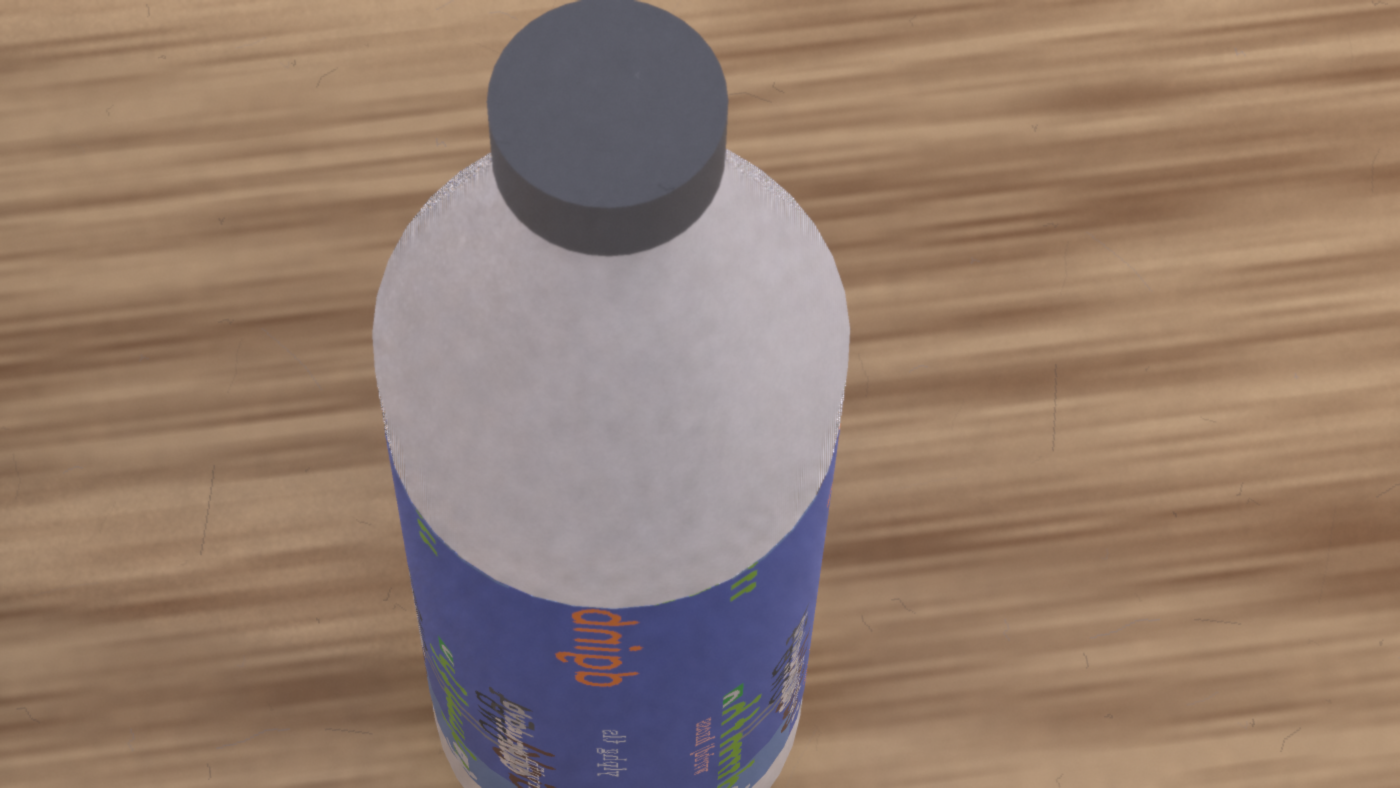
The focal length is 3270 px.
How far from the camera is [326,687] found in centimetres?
60.0

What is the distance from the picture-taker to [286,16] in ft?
2.165

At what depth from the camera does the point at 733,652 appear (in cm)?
50.3

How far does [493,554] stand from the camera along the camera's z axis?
462 millimetres

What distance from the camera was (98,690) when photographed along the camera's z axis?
0.599 metres

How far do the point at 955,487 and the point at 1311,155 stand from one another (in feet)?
0.338

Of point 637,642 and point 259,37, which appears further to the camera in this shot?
point 259,37

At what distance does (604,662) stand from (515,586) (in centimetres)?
2.7

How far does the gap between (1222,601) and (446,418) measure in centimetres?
21.3

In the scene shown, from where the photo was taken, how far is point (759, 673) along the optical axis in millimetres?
522

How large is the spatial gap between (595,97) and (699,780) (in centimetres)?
17.9

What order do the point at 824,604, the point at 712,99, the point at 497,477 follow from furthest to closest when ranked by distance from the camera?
the point at 824,604 → the point at 497,477 → the point at 712,99

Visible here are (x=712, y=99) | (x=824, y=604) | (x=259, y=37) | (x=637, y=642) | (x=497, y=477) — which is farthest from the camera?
(x=259, y=37)

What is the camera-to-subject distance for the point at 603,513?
446 mm

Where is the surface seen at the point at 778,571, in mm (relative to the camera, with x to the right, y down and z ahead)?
(12, 26, 486)

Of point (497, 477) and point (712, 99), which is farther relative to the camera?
point (497, 477)

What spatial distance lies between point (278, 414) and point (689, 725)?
136 millimetres

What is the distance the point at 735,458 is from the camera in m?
0.447

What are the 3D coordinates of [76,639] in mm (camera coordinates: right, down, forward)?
(-115, 45, 603)

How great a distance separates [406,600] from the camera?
0.608 m

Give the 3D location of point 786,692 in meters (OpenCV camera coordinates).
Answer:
(0.015, 0.050, 0.551)

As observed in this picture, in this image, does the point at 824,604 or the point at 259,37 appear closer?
the point at 824,604

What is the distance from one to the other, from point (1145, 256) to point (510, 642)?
7.81 inches
